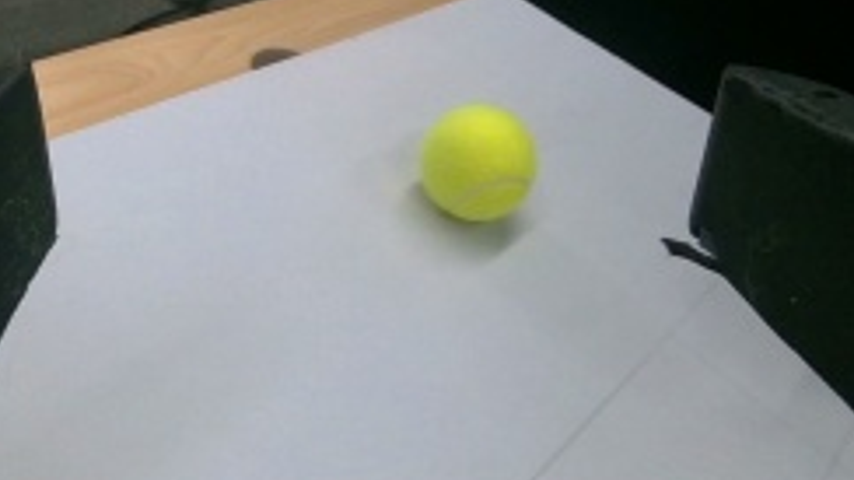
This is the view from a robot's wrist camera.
[request] For a two-finger grasp, how wide is the ball at (x=477, y=162)? No need to be exact. Reply in plain English.
[reply] Just about 7 centimetres.
[request] I'd like the distance from the camera to the ball at (x=477, y=162). No need to be exact. Reply in plain English.
[reply] Around 41 centimetres.
